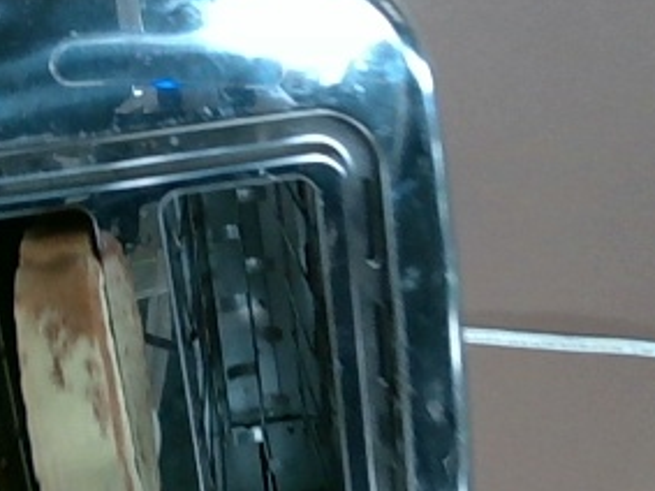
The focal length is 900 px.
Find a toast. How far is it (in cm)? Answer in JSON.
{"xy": [98, 466], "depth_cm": 19.4}
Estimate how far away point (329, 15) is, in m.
0.197
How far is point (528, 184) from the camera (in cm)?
39.9
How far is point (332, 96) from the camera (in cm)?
20.1
